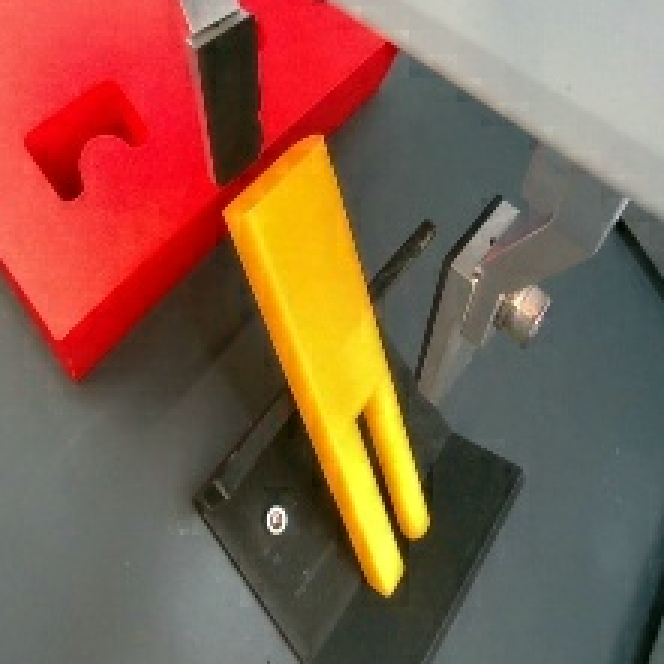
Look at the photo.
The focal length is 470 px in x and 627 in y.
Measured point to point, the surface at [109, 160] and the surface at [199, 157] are 3.6 cm apart.
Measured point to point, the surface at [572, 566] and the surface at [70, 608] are 26.6 cm apart.
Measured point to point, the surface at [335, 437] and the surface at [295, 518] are 6.0 cm apart.
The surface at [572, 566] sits 27.9 cm from the camera.
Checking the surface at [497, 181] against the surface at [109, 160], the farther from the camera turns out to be the surface at [497, 181].
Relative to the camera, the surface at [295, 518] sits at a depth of 21.8 cm.
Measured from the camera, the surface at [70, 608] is 18.2 cm away.
